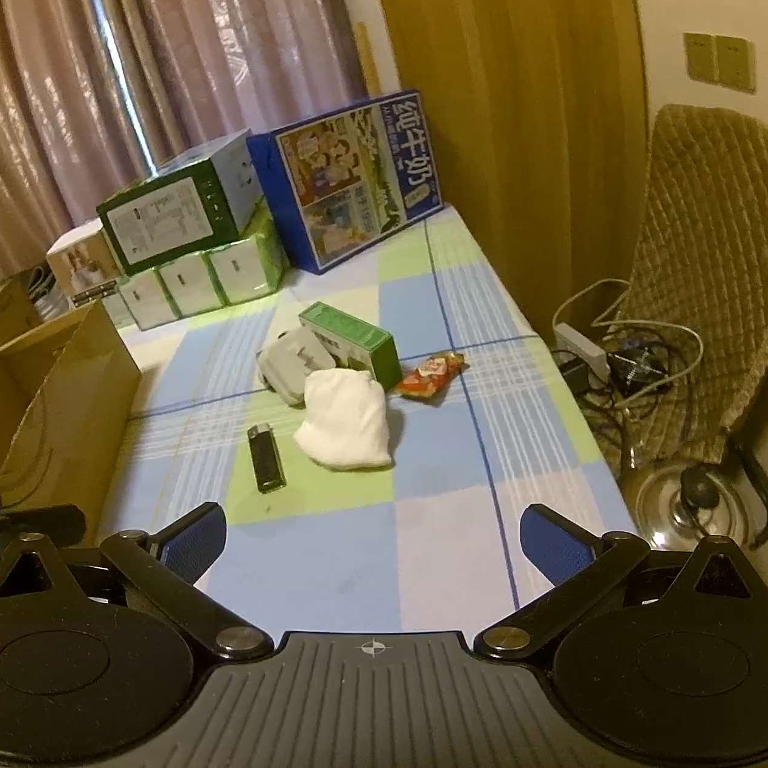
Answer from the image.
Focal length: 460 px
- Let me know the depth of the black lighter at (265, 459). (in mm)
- 404 mm
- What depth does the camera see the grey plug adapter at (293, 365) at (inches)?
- 18 in
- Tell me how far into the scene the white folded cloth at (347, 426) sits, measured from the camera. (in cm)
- 38 cm
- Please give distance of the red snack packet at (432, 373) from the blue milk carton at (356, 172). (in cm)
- 38 cm
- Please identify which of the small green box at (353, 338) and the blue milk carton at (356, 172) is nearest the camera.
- the small green box
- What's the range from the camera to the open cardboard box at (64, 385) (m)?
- 0.39 m
